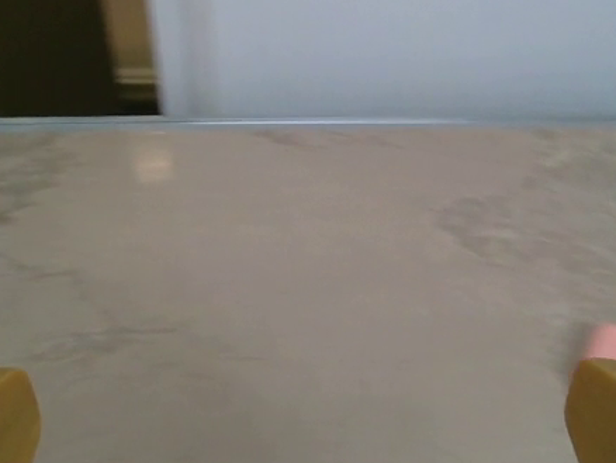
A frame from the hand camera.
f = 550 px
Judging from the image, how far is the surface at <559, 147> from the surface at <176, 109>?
16.9 in
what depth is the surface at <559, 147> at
21.7 in
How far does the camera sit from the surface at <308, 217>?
18.1 in
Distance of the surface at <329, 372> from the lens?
13.8 in
